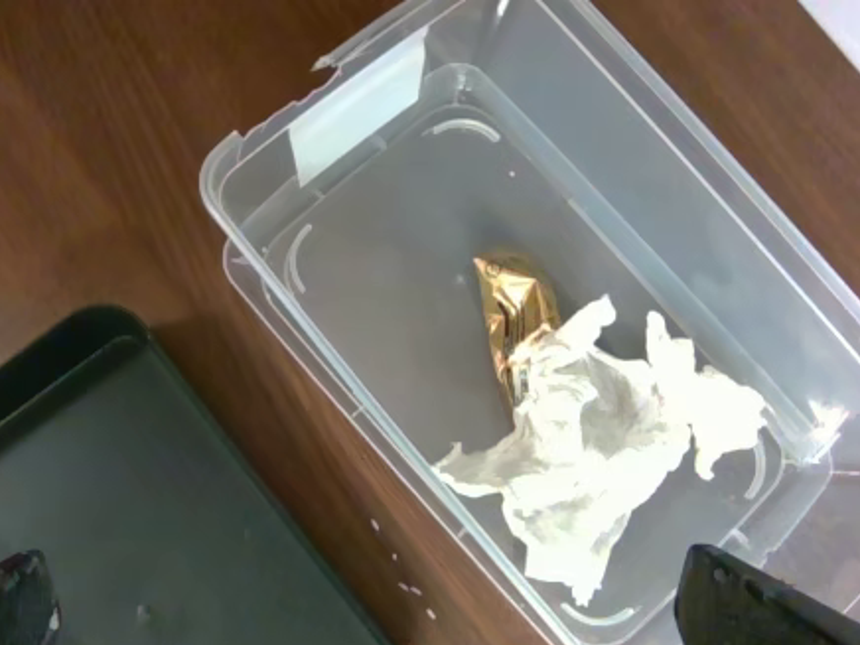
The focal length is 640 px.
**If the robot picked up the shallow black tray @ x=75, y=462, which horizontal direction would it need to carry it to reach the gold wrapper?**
right

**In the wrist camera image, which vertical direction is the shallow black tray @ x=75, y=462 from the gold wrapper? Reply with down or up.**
down

